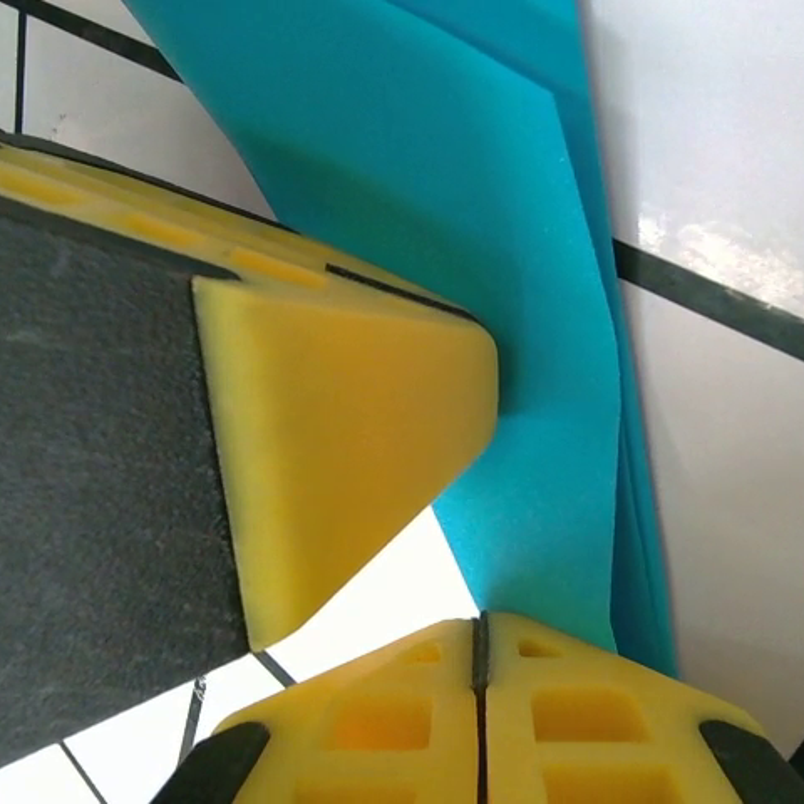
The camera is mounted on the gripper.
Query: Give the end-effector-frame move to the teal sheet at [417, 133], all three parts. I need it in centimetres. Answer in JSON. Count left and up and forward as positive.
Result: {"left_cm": 0.9, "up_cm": 6.6, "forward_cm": 2.5}
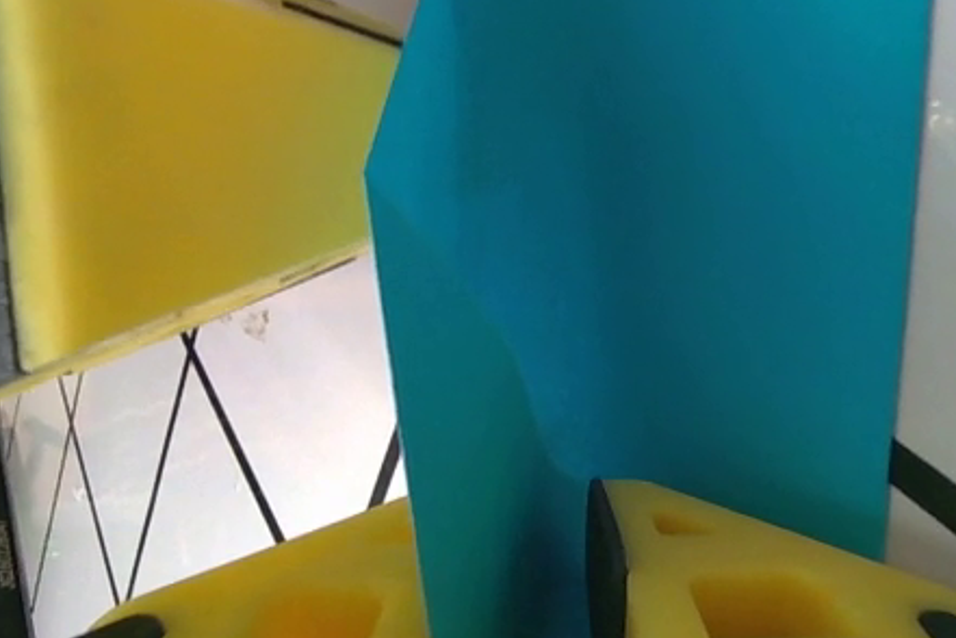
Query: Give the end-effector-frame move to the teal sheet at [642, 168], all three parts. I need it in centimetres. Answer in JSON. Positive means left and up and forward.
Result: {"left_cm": -1.3, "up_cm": 3.1, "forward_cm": 2.8}
